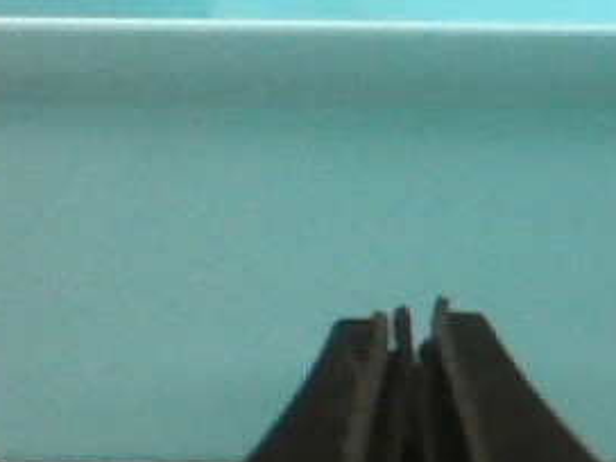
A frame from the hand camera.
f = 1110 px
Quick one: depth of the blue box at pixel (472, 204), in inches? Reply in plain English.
Looking through the camera, the blue box at pixel (472, 204) is about 7.9 inches away.

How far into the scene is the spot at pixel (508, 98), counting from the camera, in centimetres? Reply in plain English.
The depth of the spot at pixel (508, 98) is 18.9 centimetres.

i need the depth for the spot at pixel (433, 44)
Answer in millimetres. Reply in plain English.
In this image, the depth of the spot at pixel (433, 44) is roughly 184 millimetres.

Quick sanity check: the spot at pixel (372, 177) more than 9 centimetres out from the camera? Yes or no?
Yes.

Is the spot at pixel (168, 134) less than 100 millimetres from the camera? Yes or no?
No.

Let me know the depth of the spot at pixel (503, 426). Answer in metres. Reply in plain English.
From where the picture was taken, the spot at pixel (503, 426) is about 0.094 metres away.

